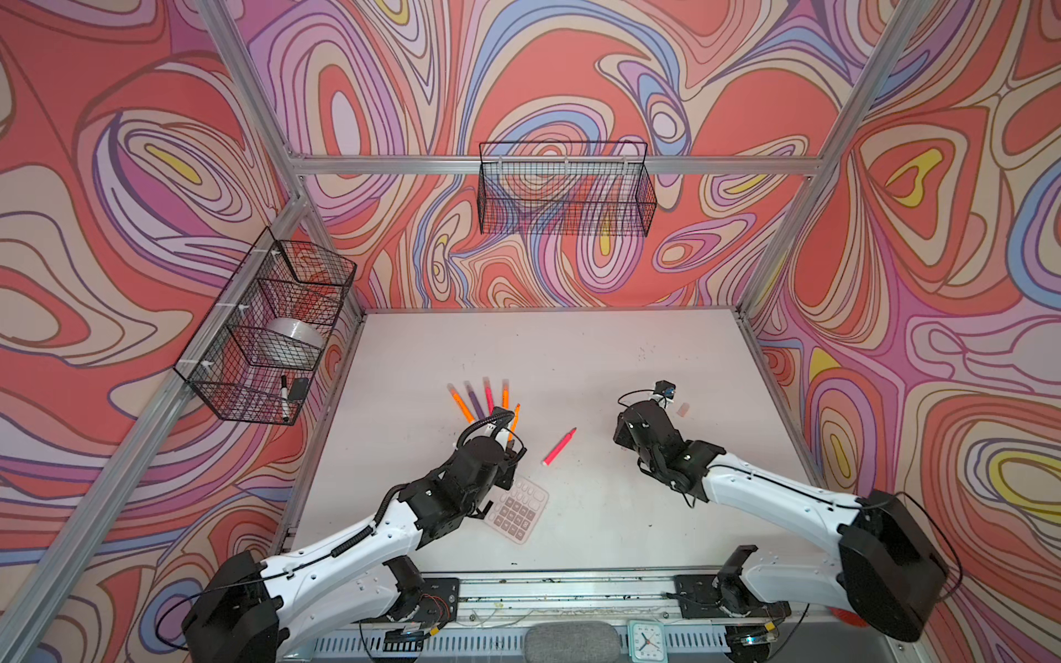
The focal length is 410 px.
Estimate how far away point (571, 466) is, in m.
0.924
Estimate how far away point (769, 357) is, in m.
1.181
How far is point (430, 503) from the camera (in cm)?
57.7
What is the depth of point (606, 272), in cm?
119.8
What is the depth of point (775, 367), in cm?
114.1
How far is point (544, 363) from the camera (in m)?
1.114
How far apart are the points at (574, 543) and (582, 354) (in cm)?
49.6
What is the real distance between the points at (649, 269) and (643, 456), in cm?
65.6
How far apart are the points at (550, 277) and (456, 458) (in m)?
0.728
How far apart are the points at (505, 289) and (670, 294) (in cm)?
51.1
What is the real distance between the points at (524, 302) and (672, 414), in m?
0.553
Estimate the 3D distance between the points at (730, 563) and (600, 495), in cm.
27.8
